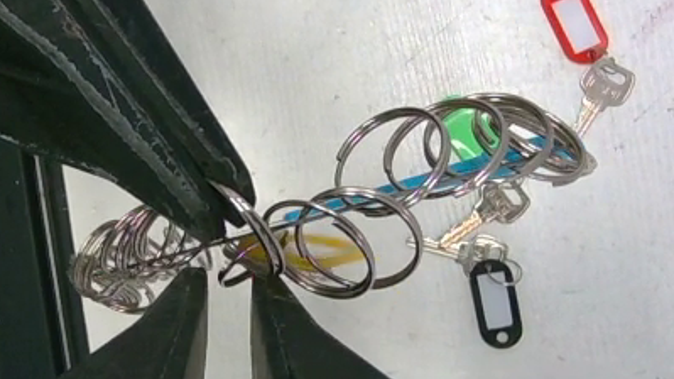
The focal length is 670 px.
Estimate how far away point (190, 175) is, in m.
0.117
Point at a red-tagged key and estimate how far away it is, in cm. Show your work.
Pixel: (566, 4)
Edges: (555, 29), (594, 10)
Size in pixels = √((594 - 555)² + (29 - 10)²) = 43 px
Real size ≈ 2.2 cm
Distance = focal length × real size / size in pixels = 670 × 2.2 / 43 = 34.3 cm
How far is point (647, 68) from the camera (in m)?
0.346
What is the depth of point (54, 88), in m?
0.127
